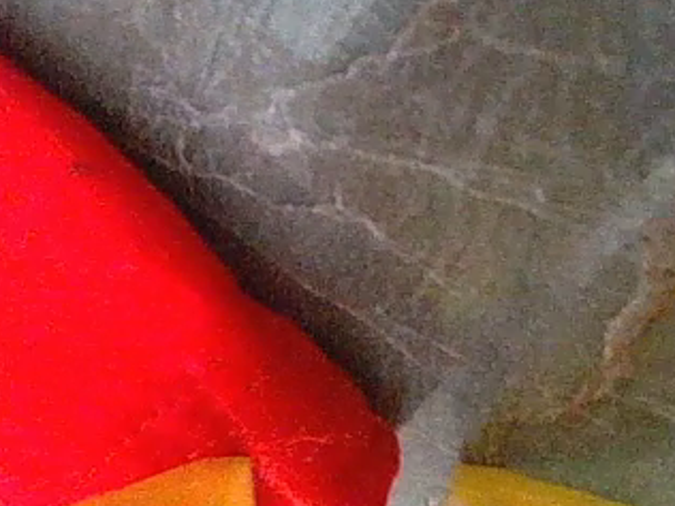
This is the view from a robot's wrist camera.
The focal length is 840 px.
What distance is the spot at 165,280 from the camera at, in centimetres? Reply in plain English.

The distance from the camera to the spot at 165,280 is 7.8 centimetres.

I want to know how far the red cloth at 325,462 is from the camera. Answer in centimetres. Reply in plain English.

The camera sees the red cloth at 325,462 at a depth of 8.2 centimetres.

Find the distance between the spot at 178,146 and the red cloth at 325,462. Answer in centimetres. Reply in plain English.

A straight line from the spot at 178,146 to the red cloth at 325,462 would be 3.3 centimetres long.

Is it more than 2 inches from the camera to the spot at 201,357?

Yes.

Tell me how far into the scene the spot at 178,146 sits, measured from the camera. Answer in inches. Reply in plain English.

The distance between the lens and the spot at 178,146 is 2.9 inches.

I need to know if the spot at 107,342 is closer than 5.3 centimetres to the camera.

No.

